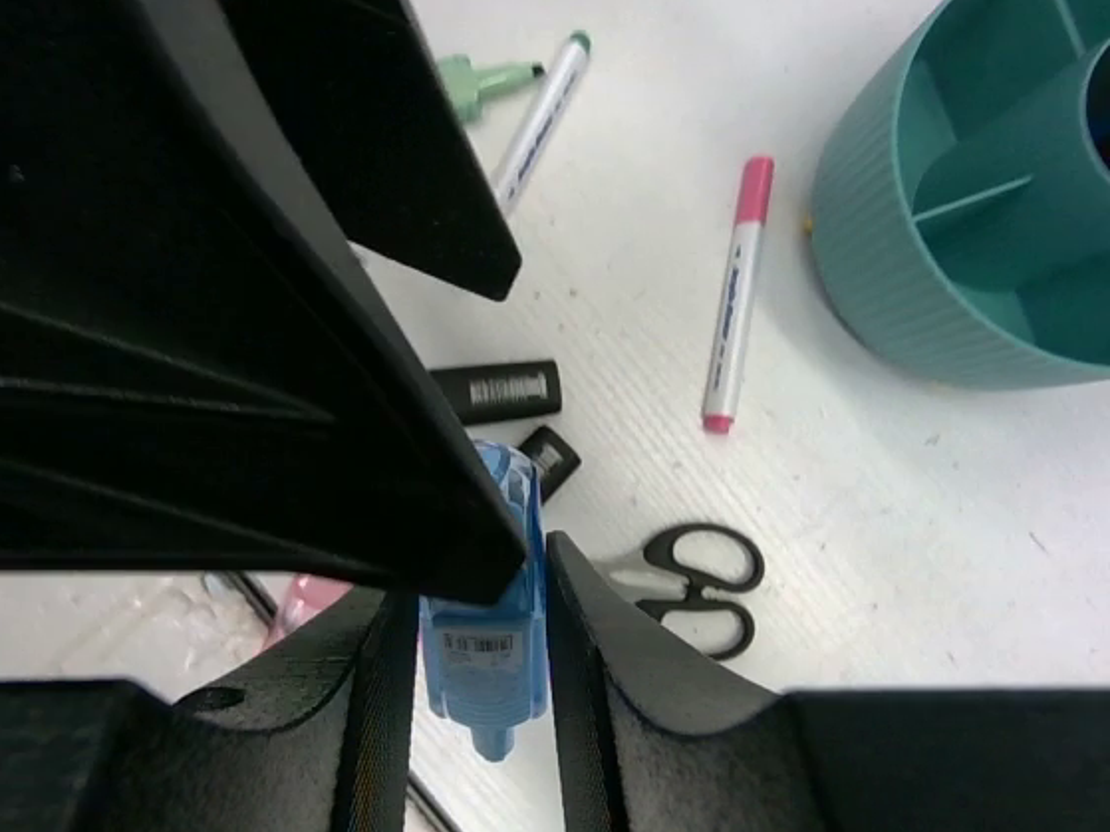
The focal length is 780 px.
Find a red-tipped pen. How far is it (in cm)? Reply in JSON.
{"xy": [733, 292], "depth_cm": 33.8}
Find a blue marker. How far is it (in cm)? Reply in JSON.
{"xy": [479, 652], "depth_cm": 13.5}
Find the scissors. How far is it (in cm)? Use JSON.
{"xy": [703, 588], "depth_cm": 33.2}
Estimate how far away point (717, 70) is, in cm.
35.0
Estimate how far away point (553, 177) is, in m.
0.348
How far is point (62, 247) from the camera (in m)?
0.069
